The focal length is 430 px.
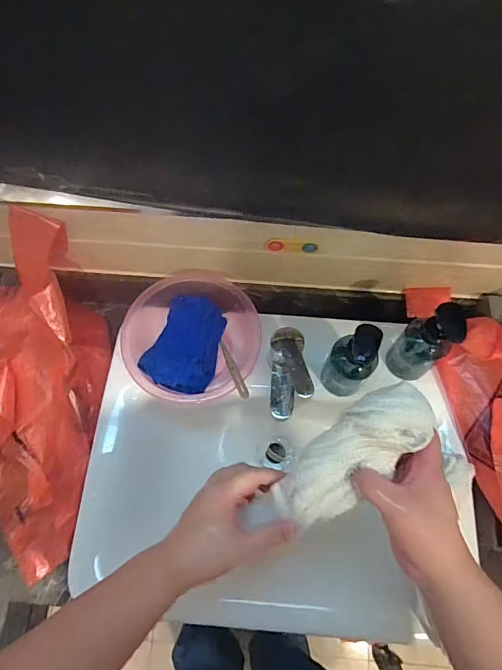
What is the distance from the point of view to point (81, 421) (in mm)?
658

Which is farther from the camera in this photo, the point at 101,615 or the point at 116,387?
the point at 116,387

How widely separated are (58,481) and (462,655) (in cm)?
56.7

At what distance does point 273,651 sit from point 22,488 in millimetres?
719

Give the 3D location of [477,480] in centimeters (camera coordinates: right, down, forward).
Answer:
(31.7, 20.3, 60.1)

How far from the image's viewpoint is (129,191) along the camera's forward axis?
494mm

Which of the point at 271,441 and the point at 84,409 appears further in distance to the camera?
the point at 271,441

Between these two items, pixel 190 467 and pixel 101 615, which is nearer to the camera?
pixel 101 615

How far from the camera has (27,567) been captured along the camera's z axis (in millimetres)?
653

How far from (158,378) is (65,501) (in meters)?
0.24

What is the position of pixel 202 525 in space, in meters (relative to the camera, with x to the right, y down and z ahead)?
(-0.045, 0.179, 0.402)

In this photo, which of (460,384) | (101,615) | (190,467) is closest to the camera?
(101,615)

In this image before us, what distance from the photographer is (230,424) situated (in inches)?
29.06

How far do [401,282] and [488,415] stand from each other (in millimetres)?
248

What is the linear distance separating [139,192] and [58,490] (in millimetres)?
467

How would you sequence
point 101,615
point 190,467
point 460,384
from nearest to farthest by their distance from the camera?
1. point 101,615
2. point 460,384
3. point 190,467

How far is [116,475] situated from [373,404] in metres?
0.43

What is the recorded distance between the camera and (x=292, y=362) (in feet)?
1.83

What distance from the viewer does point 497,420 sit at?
0.61 metres

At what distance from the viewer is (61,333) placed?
619 millimetres

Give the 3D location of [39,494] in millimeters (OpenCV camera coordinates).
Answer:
(-335, 253, 680)

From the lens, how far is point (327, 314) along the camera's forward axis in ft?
2.47

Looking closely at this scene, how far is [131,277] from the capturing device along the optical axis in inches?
29.70
